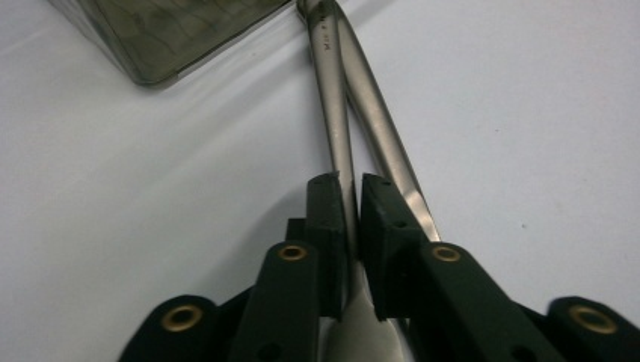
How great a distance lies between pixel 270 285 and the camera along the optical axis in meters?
0.060

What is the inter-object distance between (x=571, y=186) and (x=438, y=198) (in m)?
0.053

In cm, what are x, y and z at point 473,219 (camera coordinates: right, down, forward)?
(5.5, 1.4, 11.7)

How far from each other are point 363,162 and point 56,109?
4.81 inches

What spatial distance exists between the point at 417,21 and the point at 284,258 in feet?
0.448

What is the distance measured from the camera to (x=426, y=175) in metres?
0.123

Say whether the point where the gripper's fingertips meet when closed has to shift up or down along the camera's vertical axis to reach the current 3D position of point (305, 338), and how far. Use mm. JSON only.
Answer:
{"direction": "down", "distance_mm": 16}

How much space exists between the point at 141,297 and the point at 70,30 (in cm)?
12.4

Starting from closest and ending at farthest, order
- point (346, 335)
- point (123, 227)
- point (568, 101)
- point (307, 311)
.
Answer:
point (307, 311), point (346, 335), point (123, 227), point (568, 101)

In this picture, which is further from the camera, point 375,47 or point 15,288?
point 375,47

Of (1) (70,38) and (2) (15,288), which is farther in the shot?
(1) (70,38)

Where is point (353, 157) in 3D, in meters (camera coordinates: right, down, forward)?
(0.011, -0.008, 0.111)

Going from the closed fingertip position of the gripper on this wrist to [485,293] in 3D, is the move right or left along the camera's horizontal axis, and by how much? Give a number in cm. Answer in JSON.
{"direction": "right", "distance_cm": 2.0}

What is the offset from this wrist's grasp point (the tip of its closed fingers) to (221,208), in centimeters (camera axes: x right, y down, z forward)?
(-4.4, 0.2, 0.2)

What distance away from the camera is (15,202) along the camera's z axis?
11.4 centimetres

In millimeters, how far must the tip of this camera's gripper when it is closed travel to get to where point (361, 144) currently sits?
22

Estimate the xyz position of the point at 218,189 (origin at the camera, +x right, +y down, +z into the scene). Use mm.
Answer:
(-37, 3, 118)

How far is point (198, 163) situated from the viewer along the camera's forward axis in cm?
12.2

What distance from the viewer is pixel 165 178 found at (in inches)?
4.69

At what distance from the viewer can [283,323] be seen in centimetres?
5.2

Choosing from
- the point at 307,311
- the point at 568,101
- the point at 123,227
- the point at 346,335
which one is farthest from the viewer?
the point at 568,101

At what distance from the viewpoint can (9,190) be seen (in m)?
0.115

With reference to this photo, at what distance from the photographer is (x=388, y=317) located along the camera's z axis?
0.080 meters

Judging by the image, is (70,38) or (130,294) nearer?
(130,294)

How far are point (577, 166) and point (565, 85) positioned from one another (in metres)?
0.040

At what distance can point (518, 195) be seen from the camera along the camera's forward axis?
12.2 cm

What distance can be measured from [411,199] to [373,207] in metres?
0.025
